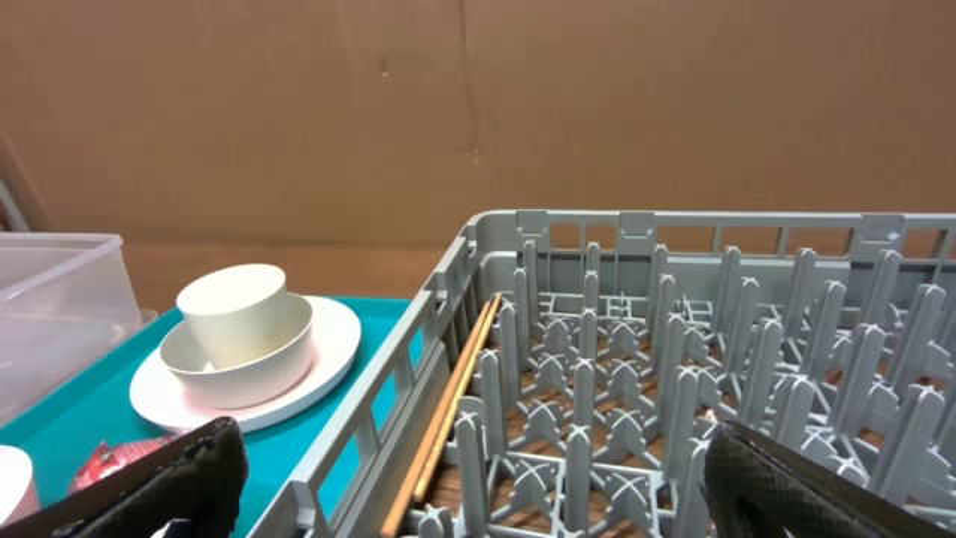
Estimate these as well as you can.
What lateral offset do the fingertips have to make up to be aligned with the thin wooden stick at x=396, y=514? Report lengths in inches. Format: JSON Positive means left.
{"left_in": 1.6}
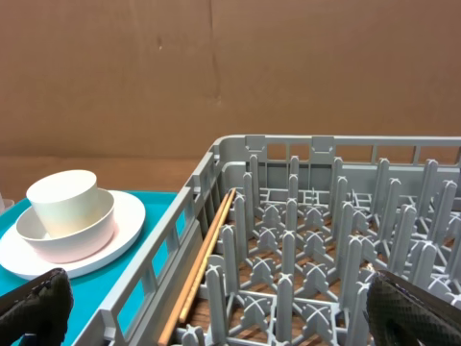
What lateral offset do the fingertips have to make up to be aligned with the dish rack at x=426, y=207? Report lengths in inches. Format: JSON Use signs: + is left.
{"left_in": -10.0}
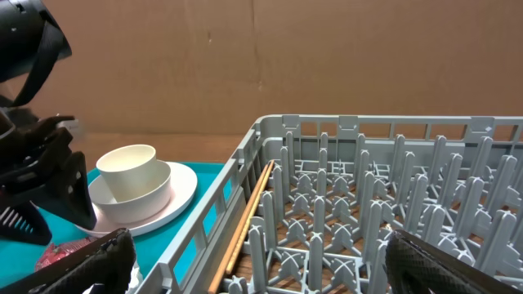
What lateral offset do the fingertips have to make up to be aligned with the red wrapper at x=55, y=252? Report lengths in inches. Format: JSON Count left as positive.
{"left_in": 9.5}
